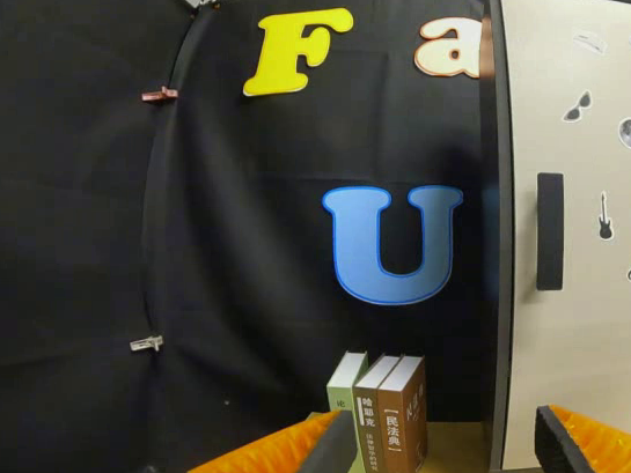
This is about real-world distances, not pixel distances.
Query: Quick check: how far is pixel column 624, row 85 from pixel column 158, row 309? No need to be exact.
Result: Around 41 inches, point to point.
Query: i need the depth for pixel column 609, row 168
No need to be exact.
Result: Around 12 inches.
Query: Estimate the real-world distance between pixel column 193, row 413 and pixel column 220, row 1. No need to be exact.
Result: It comes to 52 inches.
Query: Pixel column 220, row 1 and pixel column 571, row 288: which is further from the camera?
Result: Pixel column 220, row 1 is further.
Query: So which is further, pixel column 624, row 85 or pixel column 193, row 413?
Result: Pixel column 193, row 413 is farther.
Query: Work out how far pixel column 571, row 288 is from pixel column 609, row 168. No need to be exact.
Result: They're about 7 inches apart.
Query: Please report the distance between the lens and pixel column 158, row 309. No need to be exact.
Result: About 33 inches.
